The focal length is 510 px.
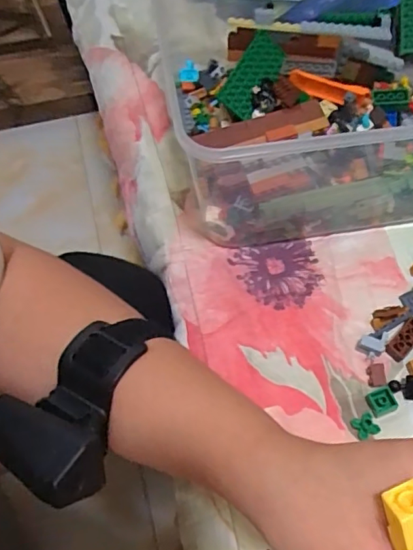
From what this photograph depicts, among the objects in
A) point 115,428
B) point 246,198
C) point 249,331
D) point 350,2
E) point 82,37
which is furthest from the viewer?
point 82,37

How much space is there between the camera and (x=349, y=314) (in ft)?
1.225

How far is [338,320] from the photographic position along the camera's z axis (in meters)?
0.373

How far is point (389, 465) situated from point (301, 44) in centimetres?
39.0

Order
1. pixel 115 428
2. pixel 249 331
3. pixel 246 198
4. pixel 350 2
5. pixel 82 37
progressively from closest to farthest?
pixel 115 428, pixel 249 331, pixel 246 198, pixel 350 2, pixel 82 37

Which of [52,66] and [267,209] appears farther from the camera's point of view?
[52,66]

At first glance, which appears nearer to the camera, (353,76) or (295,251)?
(295,251)

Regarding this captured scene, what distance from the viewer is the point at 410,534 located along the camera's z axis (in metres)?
0.171

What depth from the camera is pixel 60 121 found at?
1.154 meters

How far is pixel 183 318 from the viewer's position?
0.395 metres

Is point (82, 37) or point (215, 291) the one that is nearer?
point (215, 291)

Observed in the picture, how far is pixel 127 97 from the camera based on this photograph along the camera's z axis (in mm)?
524

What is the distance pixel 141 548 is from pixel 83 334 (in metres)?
0.596

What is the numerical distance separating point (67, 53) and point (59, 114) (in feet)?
0.482

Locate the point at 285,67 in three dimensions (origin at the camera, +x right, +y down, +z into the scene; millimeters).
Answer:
(73, -185, 462)

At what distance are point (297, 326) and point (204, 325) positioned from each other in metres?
0.069

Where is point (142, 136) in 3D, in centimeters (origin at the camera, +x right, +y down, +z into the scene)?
(-5.4, -12.5, 49.0)

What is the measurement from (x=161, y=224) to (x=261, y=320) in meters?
0.126

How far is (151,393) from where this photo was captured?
0.264m

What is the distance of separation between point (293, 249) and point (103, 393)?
0.203 m

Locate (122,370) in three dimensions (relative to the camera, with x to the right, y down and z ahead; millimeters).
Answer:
(-42, 51, 278)

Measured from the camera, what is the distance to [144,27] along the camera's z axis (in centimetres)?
56.4

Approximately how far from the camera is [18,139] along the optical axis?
115.0 cm
